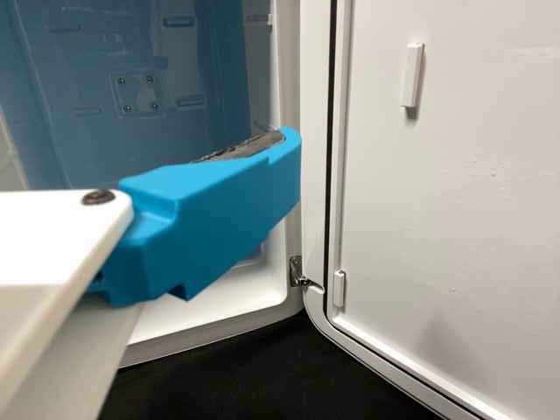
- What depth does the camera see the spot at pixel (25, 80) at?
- That's 14.9 inches.
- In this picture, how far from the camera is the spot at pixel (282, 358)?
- Roughly 13.5 inches.
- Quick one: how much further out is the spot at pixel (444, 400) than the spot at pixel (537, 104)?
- Around 3.6 inches deeper.
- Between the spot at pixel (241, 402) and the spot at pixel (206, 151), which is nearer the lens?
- The nearer one is the spot at pixel (241, 402).
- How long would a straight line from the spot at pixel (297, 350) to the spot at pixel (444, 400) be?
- approx 4.9 inches
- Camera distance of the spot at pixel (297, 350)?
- About 13.7 inches from the camera.
